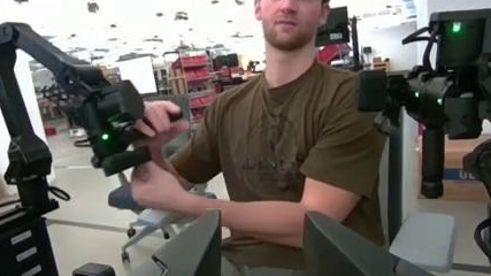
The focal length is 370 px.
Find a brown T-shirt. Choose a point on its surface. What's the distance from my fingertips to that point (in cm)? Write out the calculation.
Where the fingertips would meet: pixel (263, 226), depth: about 11.0 cm
Brown T-shirt: pixel (290, 132), depth: about 63.9 cm
Ahead = object depth - fingertip depth = 63.9 - 11.0 = 52.9 cm
Right of the fingertips: about 9.6 cm
Down from the fingertips: about -6.7 cm
Total distance = sqrt(ahead^2 + right^2 + down^2) = sqrt(52.9^2 + 9.6^2 + (-6.7)^2) = 54.2 cm
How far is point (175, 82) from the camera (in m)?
4.217
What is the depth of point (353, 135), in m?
0.586
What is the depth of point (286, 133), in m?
0.643
